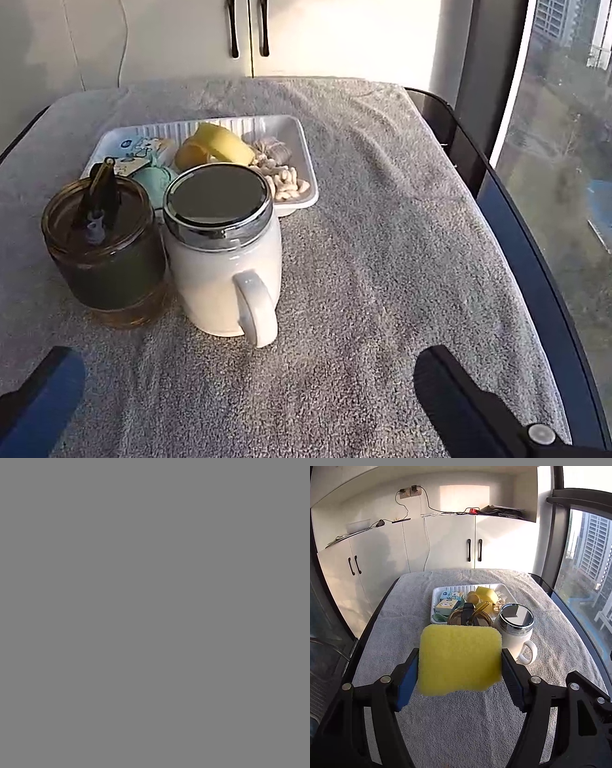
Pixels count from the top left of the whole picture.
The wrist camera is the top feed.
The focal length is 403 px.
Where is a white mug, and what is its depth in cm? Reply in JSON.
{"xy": [227, 265], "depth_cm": 26.4}
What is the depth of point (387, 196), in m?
0.440
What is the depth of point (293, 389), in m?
0.286
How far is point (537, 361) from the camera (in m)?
0.273
